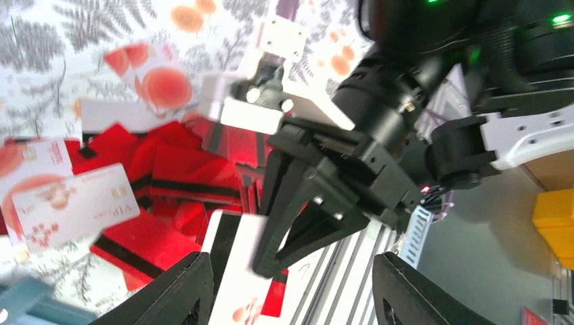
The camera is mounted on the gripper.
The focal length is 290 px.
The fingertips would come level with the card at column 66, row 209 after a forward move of 14 centimetres.
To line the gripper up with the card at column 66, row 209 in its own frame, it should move 20 centimetres to the left and 8 centimetres down.
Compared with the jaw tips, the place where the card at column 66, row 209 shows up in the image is higher.
